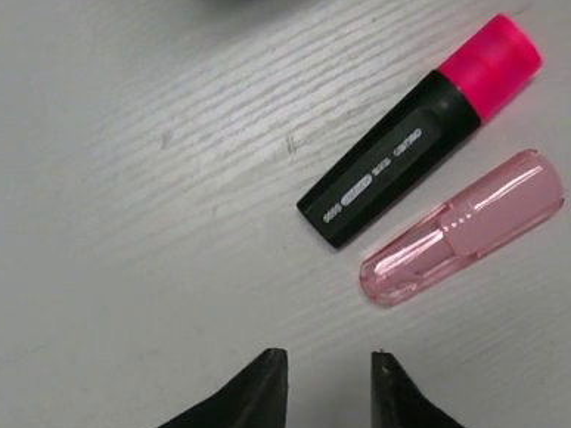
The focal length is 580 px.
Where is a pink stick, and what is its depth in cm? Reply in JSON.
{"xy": [462, 228], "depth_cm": 22.0}
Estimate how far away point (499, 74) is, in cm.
21.1
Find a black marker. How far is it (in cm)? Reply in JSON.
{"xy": [396, 183], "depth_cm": 21.7}
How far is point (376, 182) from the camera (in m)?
0.21
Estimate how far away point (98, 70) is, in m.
0.22
